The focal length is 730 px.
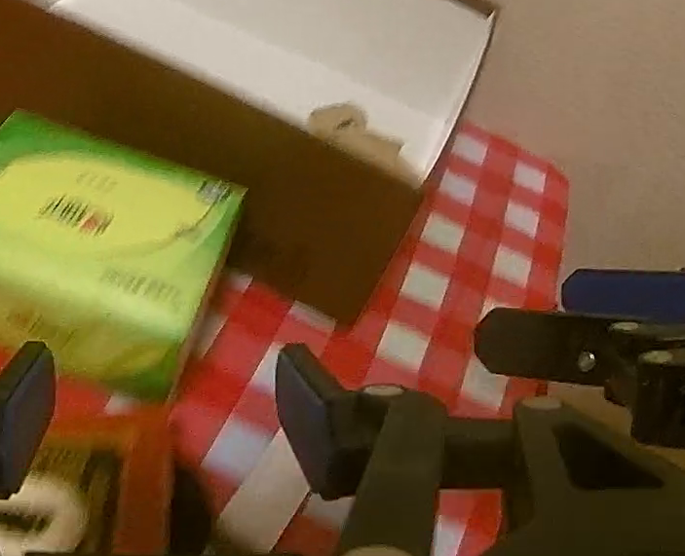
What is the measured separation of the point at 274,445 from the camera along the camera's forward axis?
35.9 cm

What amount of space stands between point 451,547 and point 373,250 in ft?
0.53

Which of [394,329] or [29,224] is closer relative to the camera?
[29,224]

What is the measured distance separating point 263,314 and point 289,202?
75 millimetres

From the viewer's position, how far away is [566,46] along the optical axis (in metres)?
0.54

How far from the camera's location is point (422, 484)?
0.273 ft

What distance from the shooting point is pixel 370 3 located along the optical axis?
0.54 m

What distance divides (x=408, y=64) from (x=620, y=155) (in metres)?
0.20

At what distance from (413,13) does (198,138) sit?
0.811 ft

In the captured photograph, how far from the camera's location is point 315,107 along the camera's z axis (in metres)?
0.56

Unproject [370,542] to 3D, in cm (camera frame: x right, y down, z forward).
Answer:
(0.4, 2.7, 7.1)

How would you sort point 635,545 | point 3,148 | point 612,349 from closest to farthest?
point 635,545 < point 612,349 < point 3,148

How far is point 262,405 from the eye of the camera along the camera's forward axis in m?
0.38

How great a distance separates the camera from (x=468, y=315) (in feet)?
1.52

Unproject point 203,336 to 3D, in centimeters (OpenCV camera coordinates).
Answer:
(-7.5, 3.2, 39.1)

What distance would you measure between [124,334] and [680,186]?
49.3 centimetres

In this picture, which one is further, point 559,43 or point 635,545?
point 559,43

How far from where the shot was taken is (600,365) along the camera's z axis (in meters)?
0.19

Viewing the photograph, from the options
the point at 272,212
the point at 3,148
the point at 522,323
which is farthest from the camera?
the point at 272,212

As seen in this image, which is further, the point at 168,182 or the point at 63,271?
the point at 168,182

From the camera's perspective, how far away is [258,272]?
418 mm

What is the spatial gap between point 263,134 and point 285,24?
26.6cm

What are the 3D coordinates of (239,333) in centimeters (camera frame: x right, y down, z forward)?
(-5.7, 3.1, 40.0)
